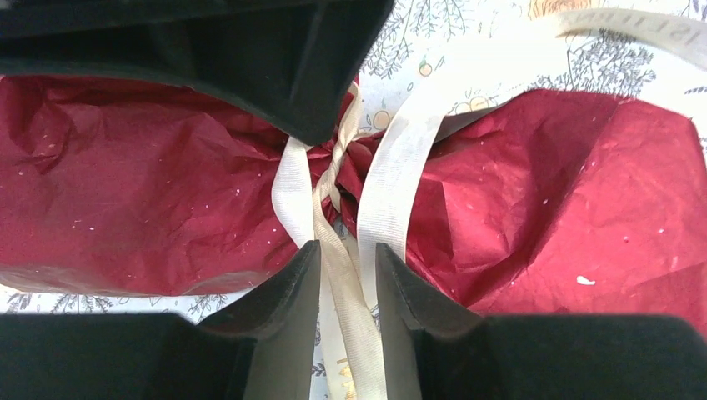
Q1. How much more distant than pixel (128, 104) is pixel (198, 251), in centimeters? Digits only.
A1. 4.0

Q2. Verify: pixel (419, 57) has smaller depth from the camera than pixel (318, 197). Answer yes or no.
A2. no

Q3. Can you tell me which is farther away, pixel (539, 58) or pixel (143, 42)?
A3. pixel (539, 58)

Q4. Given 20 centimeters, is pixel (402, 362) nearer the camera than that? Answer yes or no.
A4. yes

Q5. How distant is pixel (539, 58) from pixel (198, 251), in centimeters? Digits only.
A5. 22.7

